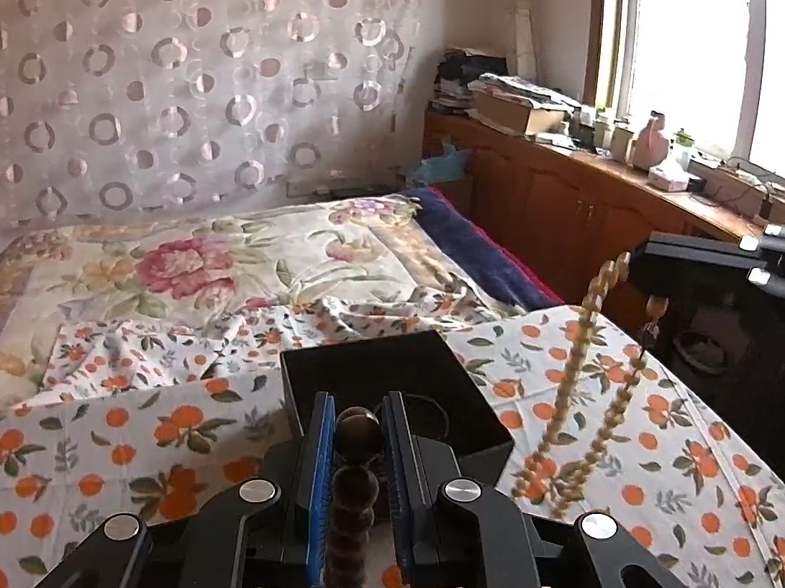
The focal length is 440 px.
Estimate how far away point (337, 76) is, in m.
1.930
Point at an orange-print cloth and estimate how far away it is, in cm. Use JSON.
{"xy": [45, 473], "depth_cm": 26.0}
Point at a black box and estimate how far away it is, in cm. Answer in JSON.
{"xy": [417, 366], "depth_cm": 35.5}
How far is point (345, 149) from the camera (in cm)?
212.9
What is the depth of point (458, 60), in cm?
196.0
